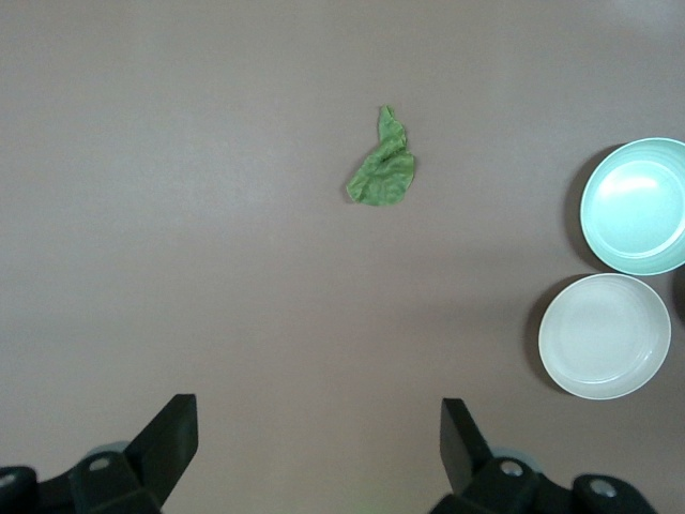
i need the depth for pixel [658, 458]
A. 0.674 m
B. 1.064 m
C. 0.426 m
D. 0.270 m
A.
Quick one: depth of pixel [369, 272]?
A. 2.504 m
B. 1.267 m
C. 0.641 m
C.
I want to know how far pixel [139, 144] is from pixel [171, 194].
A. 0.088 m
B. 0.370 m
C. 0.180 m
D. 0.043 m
A.
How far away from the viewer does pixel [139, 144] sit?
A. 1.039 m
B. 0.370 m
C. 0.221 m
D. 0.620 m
D.
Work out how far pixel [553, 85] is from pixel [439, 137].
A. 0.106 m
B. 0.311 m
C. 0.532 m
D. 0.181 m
D.
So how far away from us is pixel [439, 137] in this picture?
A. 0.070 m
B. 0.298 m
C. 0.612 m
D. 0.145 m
C.
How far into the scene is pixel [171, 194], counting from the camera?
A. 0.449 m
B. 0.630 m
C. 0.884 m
B.
